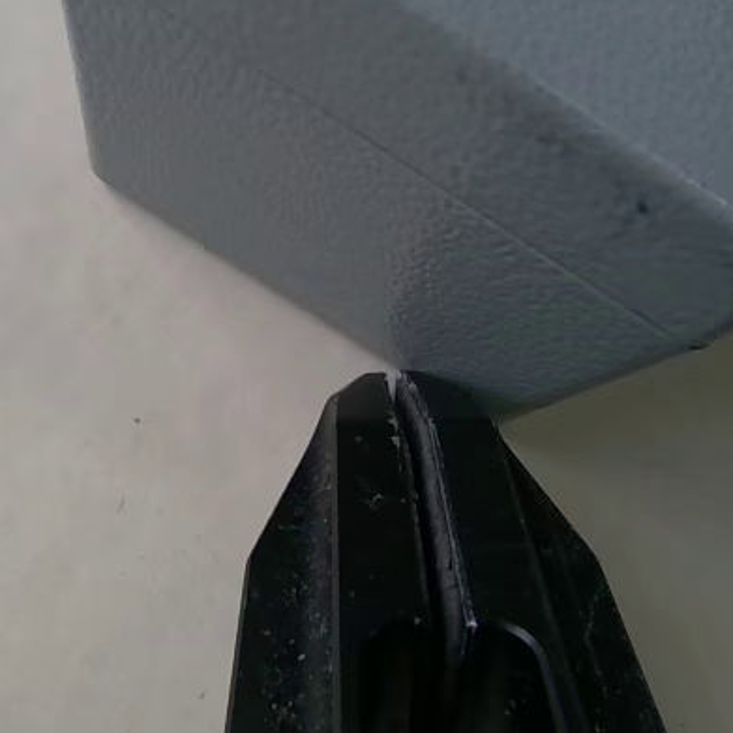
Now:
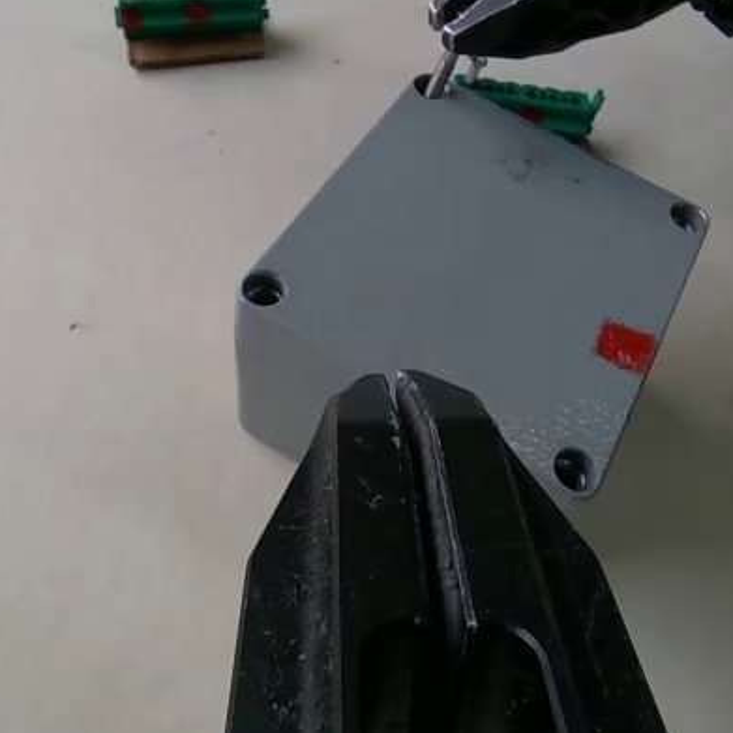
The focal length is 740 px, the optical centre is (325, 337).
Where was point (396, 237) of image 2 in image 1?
out of view
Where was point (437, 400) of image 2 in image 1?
on the gripper
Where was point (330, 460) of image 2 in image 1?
on the gripper
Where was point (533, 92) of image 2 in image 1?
out of view
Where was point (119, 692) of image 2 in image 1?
out of view
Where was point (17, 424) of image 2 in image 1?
out of view
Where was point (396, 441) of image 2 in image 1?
on the gripper
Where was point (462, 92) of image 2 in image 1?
out of view
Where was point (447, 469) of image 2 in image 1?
on the gripper
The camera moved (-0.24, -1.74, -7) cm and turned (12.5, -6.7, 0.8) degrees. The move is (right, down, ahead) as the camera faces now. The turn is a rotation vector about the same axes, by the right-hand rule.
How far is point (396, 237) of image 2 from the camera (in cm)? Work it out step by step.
Match in image 1: out of view, so can't triangulate
Depth by eye ≈ 14.7 cm
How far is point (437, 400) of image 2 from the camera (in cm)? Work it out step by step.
Match in image 1: it moves with the camera, so can't triangulate
Depth by eye ≈ 8.3 cm
